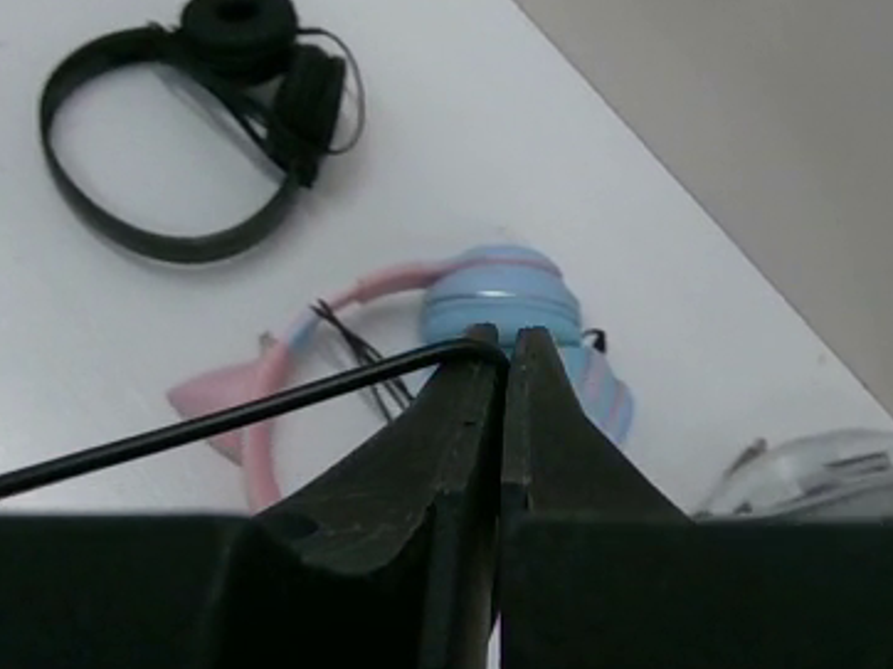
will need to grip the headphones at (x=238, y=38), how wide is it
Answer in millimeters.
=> approximately 164 mm
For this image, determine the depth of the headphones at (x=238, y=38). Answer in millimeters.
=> approximately 547 mm
